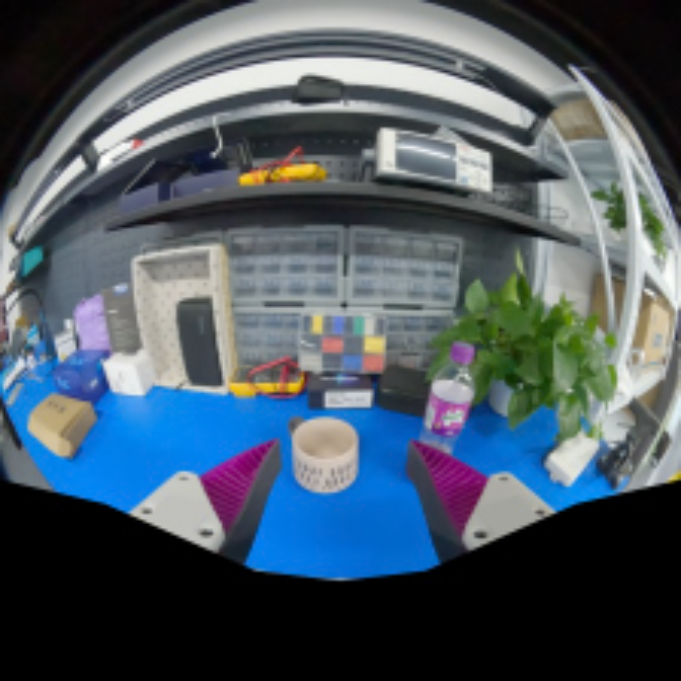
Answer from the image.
Q: What is the Euclidean distance between the spot at pixel (272, 241) and the spot at pixel (536, 427)? Use centimetres. Digits only.
A: 75
Q: what's the gap in depth from the spot at pixel (478, 372) to the spot at pixel (272, 241)
Use centimetres. Digits only.
A: 14
Q: Of the spot at pixel (372, 402) and the spot at pixel (557, 384), is the latter farther from the camera? Return a boolean.
A: False
Q: Could you estimate how far the spot at pixel (536, 427) is from the camera? Use centimetres. Digits only.
A: 47
Q: How far apart are the spot at pixel (445, 357) and the spot at pixel (557, 384) in real space, point to point? Use centimetres. Digits only.
A: 25
Q: How far away does the spot at pixel (445, 357) sit from the point where this was shot? Use centimetres. Digits only.
A: 49
Q: what is distance between the spot at pixel (478, 372) and the spot at pixel (229, 311)
Use centimetres. Digits only.
A: 54
